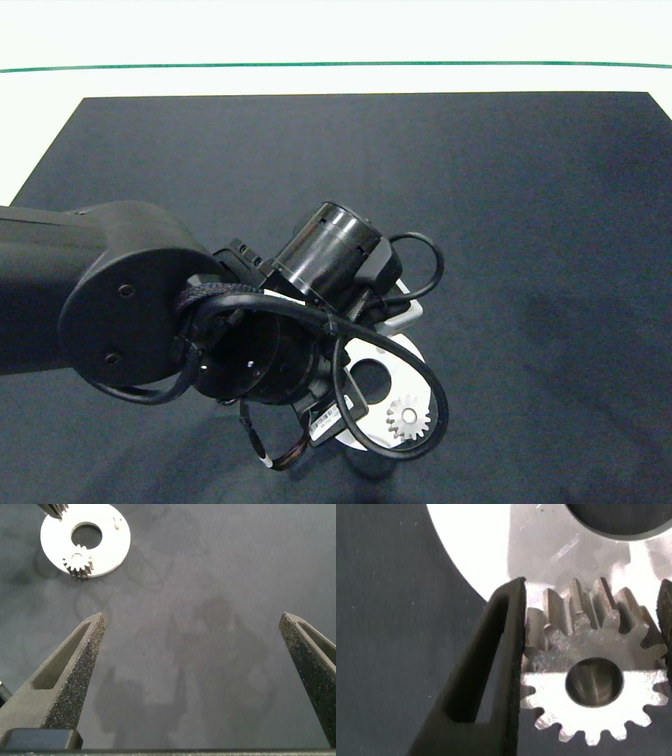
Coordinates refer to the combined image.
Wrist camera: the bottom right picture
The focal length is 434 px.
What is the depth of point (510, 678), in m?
0.089
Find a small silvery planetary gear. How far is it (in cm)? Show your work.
Pixel: (592, 682)
Opposite edges: (591, 591), (595, 743)
Size in pixels = sqrt((595 - 591)^2 + (743 - 591)^2) = 152 px
Real size ≈ 4.3 cm
Distance from the camera = focal length * real size / size in pixels = 434 * 4.3 / 152 = 12.3 cm
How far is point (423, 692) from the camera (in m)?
0.180
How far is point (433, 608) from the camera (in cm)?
16.5
